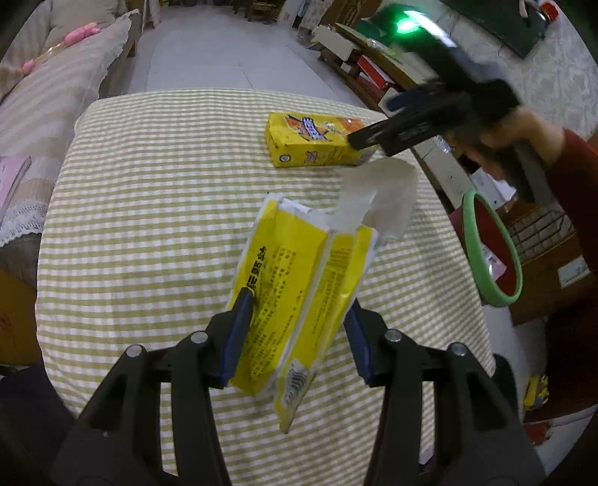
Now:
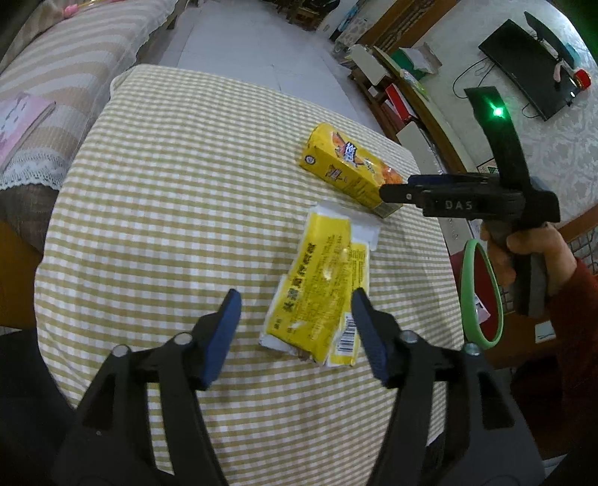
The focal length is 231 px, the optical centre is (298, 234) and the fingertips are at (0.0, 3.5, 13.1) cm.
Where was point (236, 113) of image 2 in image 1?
[185, 121]
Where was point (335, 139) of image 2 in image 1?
[291, 122]
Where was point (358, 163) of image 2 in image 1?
[323, 132]
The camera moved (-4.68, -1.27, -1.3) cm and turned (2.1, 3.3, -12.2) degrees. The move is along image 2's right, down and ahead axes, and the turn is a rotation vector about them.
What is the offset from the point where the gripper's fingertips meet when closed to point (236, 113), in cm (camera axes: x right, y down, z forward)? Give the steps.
Same point in image 1: (185, 121)
Lens distortion: too large to triangulate
Estimated depth ≈ 24.9 cm
Right of the camera ≈ -7.7 cm
Down from the camera ≈ -15.0 cm
From the fingertips = (right, down, depth) - fingertips = (-7.7, -15.0, 24.9) - (0.0, 3.5, 13.1) = (-7.7, -18.5, 11.8) cm
Between the fingers? no
